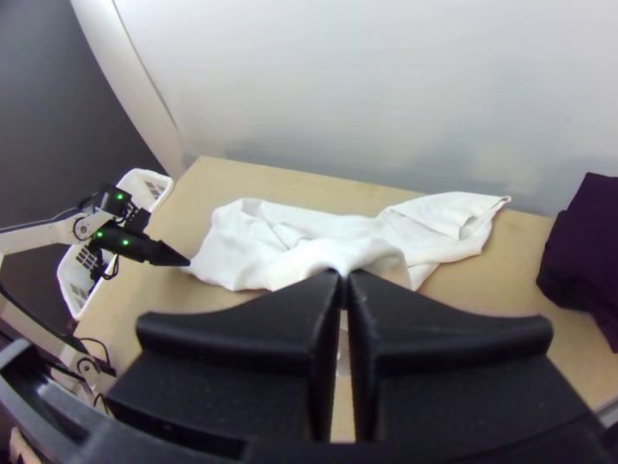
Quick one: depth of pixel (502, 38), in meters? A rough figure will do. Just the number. 0.32
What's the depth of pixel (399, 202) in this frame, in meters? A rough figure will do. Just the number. 0.56
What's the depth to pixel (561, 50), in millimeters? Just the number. 266
